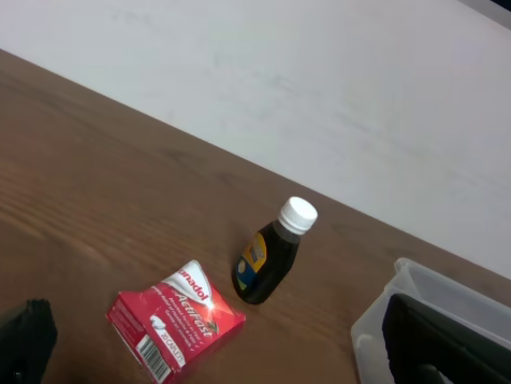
<question>Compared with the red box at [176, 323], is the bottle at [271, 255] further right or left in the photo?</question>
<answer>right</answer>
<question>With the bottle at [271, 255] as the fixed target, is the red box at [176, 323] moved down or up in the image?</question>
<answer>up</answer>
